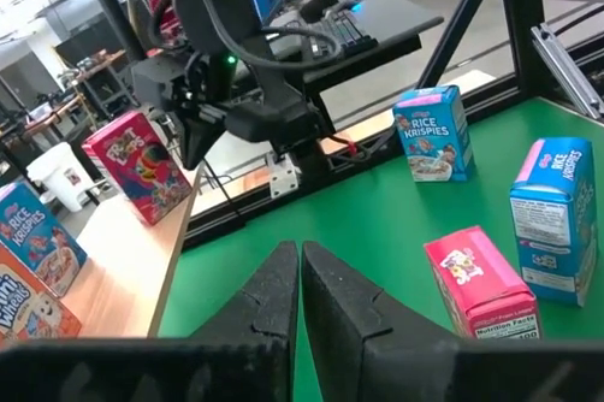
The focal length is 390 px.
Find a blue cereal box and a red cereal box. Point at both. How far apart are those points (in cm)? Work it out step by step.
Blue cereal box: at (552, 189), depth ≈ 27.7 cm
Red cereal box: at (491, 303), depth ≈ 23.4 cm
Gap in the image plane ≈ 9.8 cm
Depth gap = 27.7 - 23.4 = 4.3 cm
Straight-line distance = √(gap in the image plane² + depth gap²) = √(9.8² + 4.3²) = 10.7 cm
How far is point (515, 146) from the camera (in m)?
0.52
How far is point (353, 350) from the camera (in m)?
0.06
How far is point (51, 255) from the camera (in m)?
0.44
